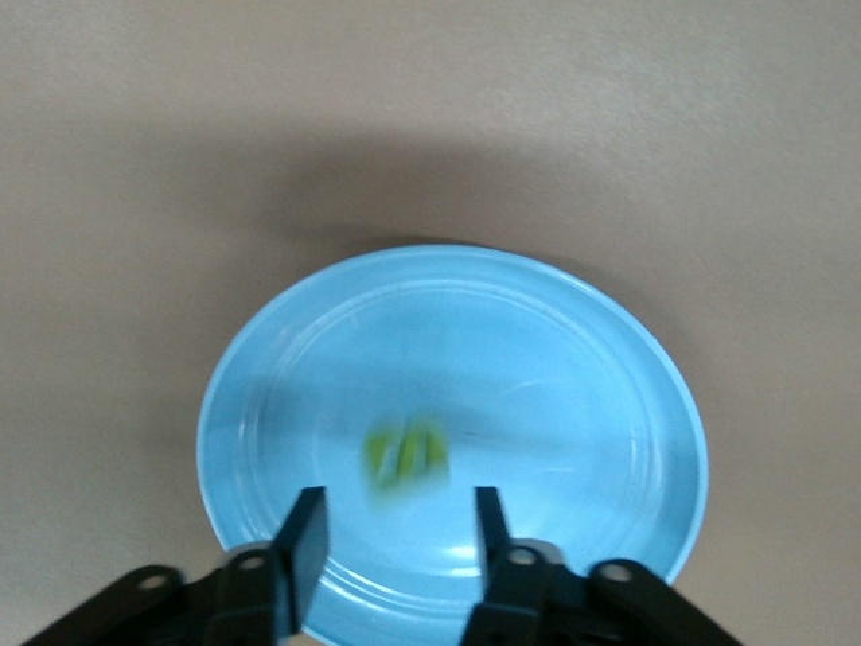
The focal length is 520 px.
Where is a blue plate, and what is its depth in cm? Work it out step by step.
Pixel: (560, 403)
Opposite edges: (208, 509), (676, 370)
Apparent span = √((676 − 208)² + (509 − 370)²) = 488 px
Actual span ≈ 18.9 cm
Distance from the camera = focal length × actual span ÷ apparent span = 520 × 18.9 ÷ 488 = 20.1 cm
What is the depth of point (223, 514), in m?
0.216
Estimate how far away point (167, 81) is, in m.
0.184
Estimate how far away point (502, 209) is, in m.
0.189
